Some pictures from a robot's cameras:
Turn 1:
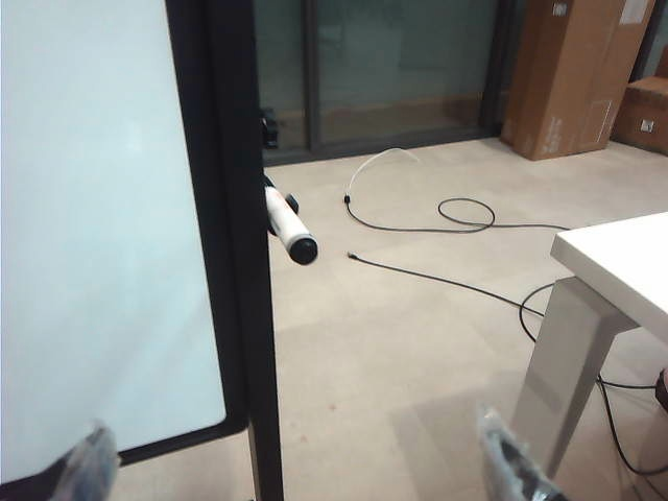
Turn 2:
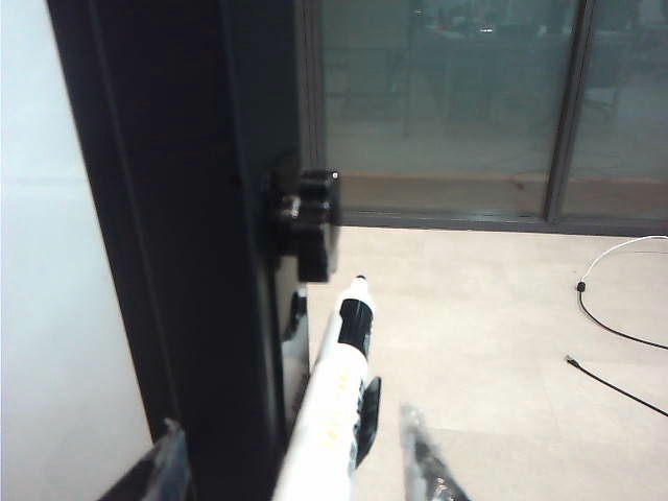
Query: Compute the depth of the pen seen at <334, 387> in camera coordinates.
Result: Looking through the camera, the pen seen at <334, 387> is about 12.1 cm away.
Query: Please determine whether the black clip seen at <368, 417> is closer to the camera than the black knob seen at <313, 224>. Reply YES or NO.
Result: NO.
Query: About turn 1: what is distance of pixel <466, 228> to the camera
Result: Looking through the camera, pixel <466, 228> is about 194.9 cm away.
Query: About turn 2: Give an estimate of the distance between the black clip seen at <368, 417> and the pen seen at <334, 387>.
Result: The 3D distance between the black clip seen at <368, 417> and the pen seen at <334, 387> comes to 1.1 cm.
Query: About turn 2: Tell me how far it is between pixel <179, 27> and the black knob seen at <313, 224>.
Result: Pixel <179, 27> and the black knob seen at <313, 224> are 3.9 cm apart.
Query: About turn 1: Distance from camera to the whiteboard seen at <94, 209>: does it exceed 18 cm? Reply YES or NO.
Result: YES.
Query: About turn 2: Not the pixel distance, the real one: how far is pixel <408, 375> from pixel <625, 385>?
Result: The real-world distance between pixel <408, 375> and pixel <625, 385> is approximately 59.0 cm.
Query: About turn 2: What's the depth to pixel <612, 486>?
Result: The depth at pixel <612, 486> is 102.6 cm.
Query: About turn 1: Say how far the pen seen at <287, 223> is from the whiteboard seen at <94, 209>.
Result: Taking depth into account, the pen seen at <287, 223> and the whiteboard seen at <94, 209> are 9.9 cm apart.
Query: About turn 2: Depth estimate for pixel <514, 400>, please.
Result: Looking through the camera, pixel <514, 400> is about 126.8 cm away.
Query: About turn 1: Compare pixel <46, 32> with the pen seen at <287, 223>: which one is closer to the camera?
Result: In the depth comparison of pixel <46, 32> and the pen seen at <287, 223>, the closer one is pixel <46, 32>.
